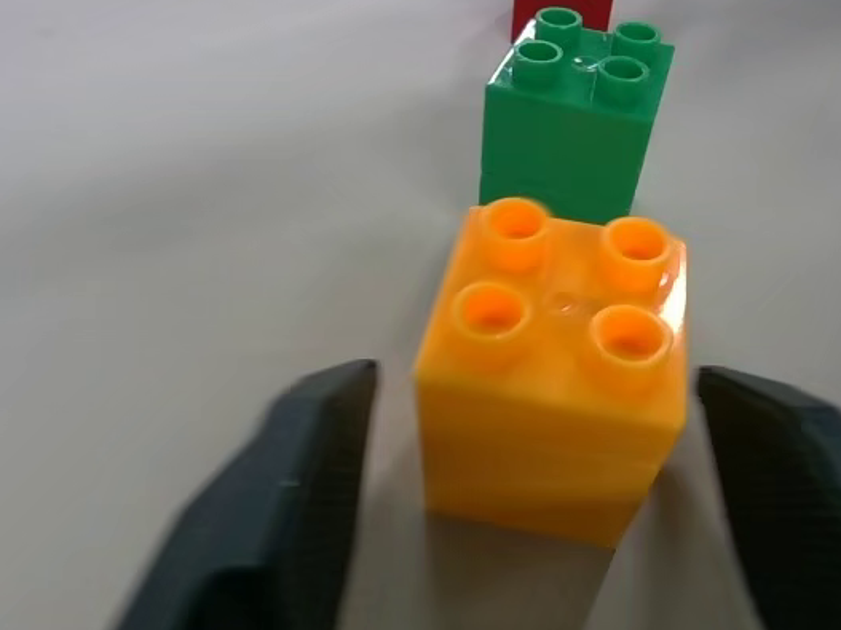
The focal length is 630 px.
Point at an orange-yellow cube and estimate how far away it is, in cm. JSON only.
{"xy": [552, 358], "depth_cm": 8.0}
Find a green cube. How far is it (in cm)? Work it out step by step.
Pixel: (575, 94)
Edges: (485, 98), (652, 130)
Apparent span = √((652 − 485)² + (130 − 98)²) = 170 px
True span ≈ 3.2 cm
Depth = focal length × true span ÷ apparent span = 630 × 3.2 ÷ 170 = 11.9 cm
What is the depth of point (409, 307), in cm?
12.6
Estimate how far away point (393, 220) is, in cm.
14.3
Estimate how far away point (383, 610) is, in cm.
8.8
